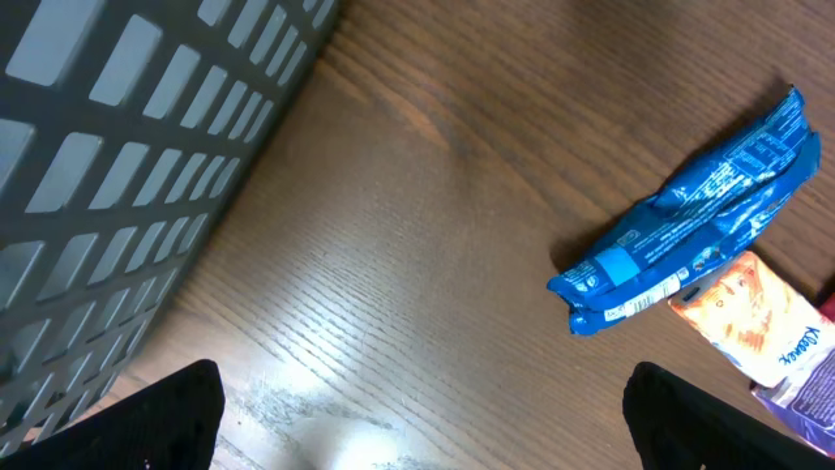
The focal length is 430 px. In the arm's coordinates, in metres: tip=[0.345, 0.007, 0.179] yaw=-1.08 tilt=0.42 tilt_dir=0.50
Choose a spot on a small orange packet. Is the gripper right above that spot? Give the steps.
Small orange packet: at (740, 306)
Spot straight below the gripper: (419, 274)
Gap right in the picture ≈ 0.192 m
Gap up in the picture ≈ -0.013 m
Picture right, in the arm's axes = (cos(yaw), sin(yaw)) = (cos(-1.08), sin(-1.08)) = (0.471, -0.882)
Picture up, in the arm's axes = (-sin(yaw), cos(yaw)) = (0.882, 0.471)
Move = gap right × picture right + gap up × picture up = 0.192 × (0.471, -0.882) + (-0.013) × (0.882, 0.471) = (0.079, -0.175) m
Goal = tip + move = (0.345, 0.007) + (0.079, -0.175) = (0.424, -0.168) m
Distance to move = √(0.079² + (-0.175)²) = 0.192 m
Lined up (within 0.02 m)? 0.192 ≥ 0.02, so no
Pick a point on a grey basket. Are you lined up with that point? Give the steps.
Grey basket: at (149, 84)
Spot straight below the gripper: (419, 274)
Gap right in the picture ≈ -0.086 m
Gap up in the picture ≈ 0.080 m
Picture right, in the arm's axes = (cos(yaw), sin(yaw)) = (cos(-1.08), sin(-1.08)) = (0.471, -0.882)
Picture up, in the arm's axes = (-sin(yaw), cos(yaw)) = (0.882, 0.471)
Move = gap right × picture right + gap up × picture up = -0.086 × (0.471, -0.882) + 0.080 × (0.882, 0.471) = (0.030, 0.114) m
Goal = tip + move = (0.345, 0.007) + (0.030, 0.114) = (0.375, 0.121) m
Distance to move = √(0.030² + 0.114²) = 0.118 m
Lined up (within 0.02 m)? 0.118 ≥ 0.02, so no
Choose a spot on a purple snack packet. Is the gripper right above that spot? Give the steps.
Purple snack packet: at (799, 400)
Spot straight below the gripper: (419, 274)
Gap right in the picture ≈ 0.229 m
Gap up in the picture ≈ -0.069 m
Picture right, in the arm's axes = (cos(yaw), sin(yaw)) = (cos(-1.08), sin(-1.08)) = (0.471, -0.882)
Picture up, in the arm's axes = (-sin(yaw), cos(yaw)) = (0.882, 0.471)
Move = gap right × picture right + gap up × picture up = 0.229 × (0.471, -0.882) + (-0.069) × (0.882, 0.471) = (0.047, -0.234) m
Goal = tip + move = (0.345, 0.007) + (0.047, -0.234) = (0.392, -0.227) m
Distance to move = √(0.047² + (-0.234)²) = 0.239 m
Lined up (within 0.02 m)? 0.239 ≥ 0.02, so no
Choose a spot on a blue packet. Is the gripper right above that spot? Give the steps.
Blue packet: at (697, 222)
Spot straight below the gripper: (419, 274)
Gap right in the picture ≈ 0.169 m
Gap up in the picture ≈ 0.037 m
Picture right, in the arm's axes = (cos(yaw), sin(yaw)) = (cos(-1.08), sin(-1.08)) = (0.471, -0.882)
Picture up, in the arm's axes = (-sin(yaw), cos(yaw)) = (0.882, 0.471)
Move = gap right × picture right + gap up × picture up = 0.169 × (0.471, -0.882) + 0.037 × (0.882, 0.471) = (0.112, -0.132) m
Goal = tip + move = (0.345, 0.007) + (0.112, -0.132) = (0.457, -0.125) m
Distance to move = √(0.112² + (-0.132)²) = 0.173 m
Lined up (within 0.02 m)? 0.173 ≥ 0.02, so no
